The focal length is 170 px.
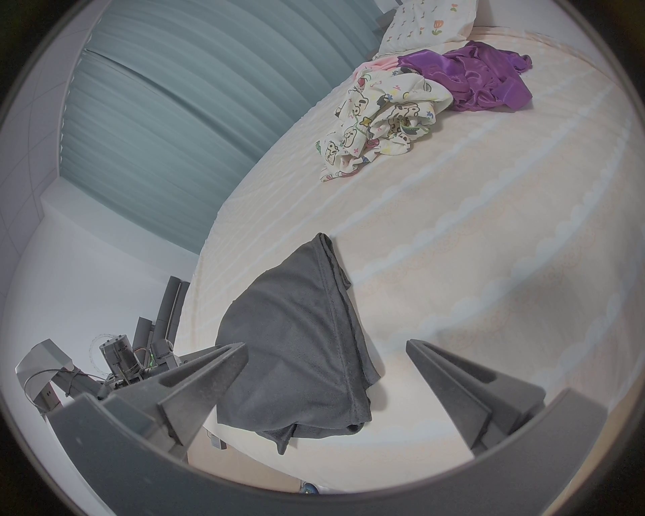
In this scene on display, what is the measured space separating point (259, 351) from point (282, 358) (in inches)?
2.01

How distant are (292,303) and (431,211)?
191 millimetres

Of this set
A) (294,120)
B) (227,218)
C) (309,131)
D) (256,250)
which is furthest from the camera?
(294,120)

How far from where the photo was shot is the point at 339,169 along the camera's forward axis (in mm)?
278

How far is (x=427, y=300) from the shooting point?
132mm

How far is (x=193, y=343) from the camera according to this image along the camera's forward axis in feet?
1.605

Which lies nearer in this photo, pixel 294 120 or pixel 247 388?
pixel 247 388

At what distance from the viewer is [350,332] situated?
15.4 cm

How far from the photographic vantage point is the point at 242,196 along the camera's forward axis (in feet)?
2.851

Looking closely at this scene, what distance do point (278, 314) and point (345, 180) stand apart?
0.775 ft

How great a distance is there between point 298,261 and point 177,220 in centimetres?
235.6

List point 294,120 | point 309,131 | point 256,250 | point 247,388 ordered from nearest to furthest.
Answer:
point 247,388, point 256,250, point 309,131, point 294,120

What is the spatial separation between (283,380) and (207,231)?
235.9 cm

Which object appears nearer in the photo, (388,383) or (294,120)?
(388,383)

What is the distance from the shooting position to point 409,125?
7.47 inches

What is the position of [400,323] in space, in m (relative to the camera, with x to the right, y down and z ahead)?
(0.068, 0.056, 0.139)

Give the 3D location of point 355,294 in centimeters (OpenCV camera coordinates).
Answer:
(3.6, 3.8, 18.2)

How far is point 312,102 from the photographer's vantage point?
108.9cm

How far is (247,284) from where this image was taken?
1.180 feet

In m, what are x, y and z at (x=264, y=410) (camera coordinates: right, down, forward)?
(-0.070, 0.185, 0.165)

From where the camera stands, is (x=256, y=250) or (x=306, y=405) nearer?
(x=306, y=405)

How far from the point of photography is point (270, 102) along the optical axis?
104.0 cm

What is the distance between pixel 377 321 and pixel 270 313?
0.487 ft
